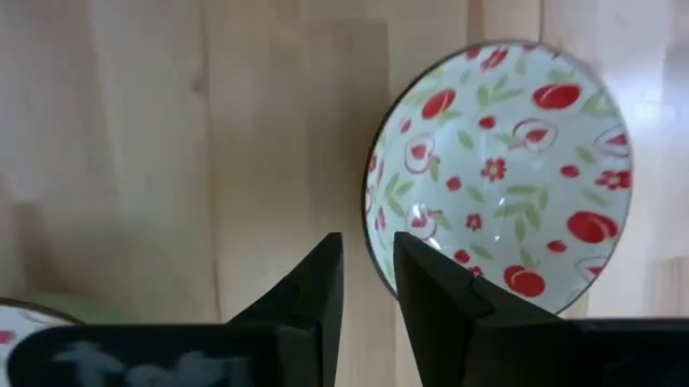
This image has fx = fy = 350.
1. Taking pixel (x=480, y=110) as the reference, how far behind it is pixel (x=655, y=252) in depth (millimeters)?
62 millimeters.
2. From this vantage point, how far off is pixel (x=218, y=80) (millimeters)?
161 millimeters.
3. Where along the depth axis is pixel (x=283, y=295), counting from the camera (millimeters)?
67 millimeters.
